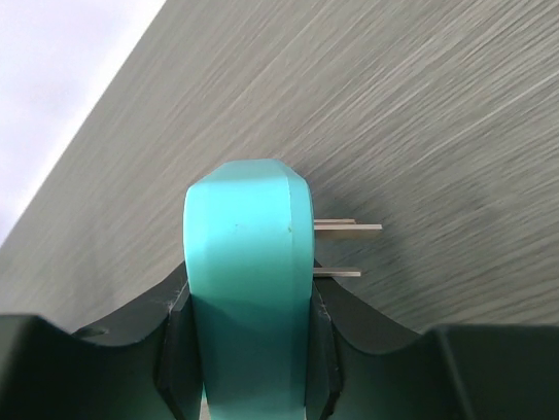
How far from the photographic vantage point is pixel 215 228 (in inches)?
3.62

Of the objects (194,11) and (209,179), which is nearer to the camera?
(209,179)

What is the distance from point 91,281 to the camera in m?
0.431

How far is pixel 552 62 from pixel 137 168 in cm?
34.8

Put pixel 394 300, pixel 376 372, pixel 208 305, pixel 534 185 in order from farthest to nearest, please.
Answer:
pixel 394 300, pixel 534 185, pixel 208 305, pixel 376 372

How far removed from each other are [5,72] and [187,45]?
25.1 centimetres

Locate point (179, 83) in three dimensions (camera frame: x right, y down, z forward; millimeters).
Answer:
(-94, -118, 374)

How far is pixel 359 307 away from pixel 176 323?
4.2cm

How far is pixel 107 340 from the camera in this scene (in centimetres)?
6.7

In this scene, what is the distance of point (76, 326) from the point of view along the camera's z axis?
17.24 inches

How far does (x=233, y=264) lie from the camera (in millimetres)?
93

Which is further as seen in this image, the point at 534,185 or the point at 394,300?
the point at 394,300

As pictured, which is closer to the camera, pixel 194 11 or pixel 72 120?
pixel 194 11

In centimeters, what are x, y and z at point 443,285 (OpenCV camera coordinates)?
(7.0, 3.3, 17.6)

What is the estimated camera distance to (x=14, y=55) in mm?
444

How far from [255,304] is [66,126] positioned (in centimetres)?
56.3

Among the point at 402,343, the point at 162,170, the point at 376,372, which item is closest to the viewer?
the point at 376,372

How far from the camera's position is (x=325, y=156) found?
235mm

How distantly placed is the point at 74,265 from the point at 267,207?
459 mm

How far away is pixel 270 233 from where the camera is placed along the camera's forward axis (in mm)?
91

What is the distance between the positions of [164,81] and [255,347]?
354mm

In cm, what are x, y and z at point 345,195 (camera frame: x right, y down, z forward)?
(3.5, -0.8, 22.0)

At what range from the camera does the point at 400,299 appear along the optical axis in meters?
0.187
